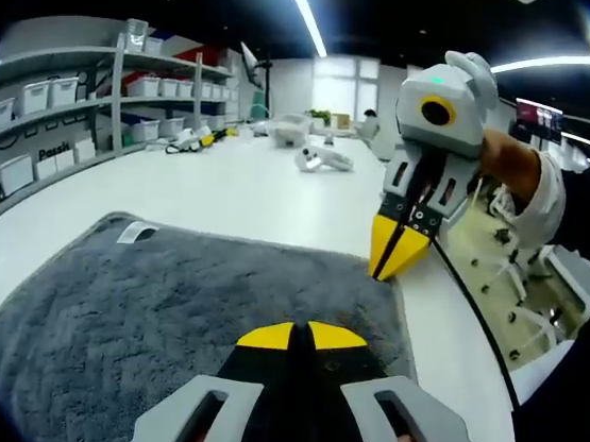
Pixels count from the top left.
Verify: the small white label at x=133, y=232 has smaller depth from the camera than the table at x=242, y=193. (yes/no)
Yes
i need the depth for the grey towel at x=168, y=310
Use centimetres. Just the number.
12.3
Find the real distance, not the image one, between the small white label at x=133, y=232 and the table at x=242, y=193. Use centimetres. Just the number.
17.3
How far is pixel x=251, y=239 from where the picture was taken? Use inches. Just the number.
8.4
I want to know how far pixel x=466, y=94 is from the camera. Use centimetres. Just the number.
10.4
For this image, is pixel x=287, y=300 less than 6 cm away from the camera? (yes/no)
No
